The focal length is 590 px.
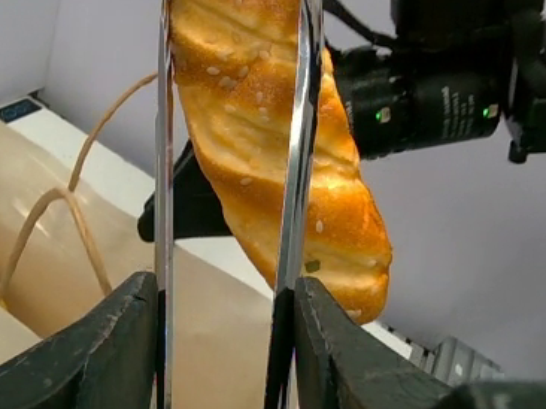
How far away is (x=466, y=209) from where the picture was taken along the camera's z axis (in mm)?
781

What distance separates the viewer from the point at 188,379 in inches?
14.43

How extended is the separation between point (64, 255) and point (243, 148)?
0.24 meters

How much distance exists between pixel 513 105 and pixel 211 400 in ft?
0.81

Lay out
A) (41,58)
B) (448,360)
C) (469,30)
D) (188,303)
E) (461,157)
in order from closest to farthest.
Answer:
1. (469,30)
2. (188,303)
3. (461,157)
4. (448,360)
5. (41,58)

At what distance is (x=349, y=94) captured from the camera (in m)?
0.31

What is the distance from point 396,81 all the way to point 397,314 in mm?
631

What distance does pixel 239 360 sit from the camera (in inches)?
13.95

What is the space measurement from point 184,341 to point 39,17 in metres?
0.67

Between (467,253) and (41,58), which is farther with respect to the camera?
(41,58)

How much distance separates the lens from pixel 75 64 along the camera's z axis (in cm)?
91.1

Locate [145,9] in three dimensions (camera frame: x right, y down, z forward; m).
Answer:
(-0.180, -0.274, 0.826)

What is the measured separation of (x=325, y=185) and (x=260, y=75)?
52 millimetres

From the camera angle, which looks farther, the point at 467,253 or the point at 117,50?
the point at 117,50

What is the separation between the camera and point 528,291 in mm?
797

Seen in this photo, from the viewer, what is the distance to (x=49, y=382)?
7.8cm

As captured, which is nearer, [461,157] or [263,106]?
[263,106]

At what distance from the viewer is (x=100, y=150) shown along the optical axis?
88.4 cm

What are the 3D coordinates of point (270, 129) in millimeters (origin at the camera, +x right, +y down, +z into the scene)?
(-1, -23, 181)

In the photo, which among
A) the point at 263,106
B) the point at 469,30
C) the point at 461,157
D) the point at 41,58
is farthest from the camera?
the point at 41,58

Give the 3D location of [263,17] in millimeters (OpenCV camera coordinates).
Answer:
(-3, -54, 172)

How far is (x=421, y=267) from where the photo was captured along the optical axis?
841 millimetres
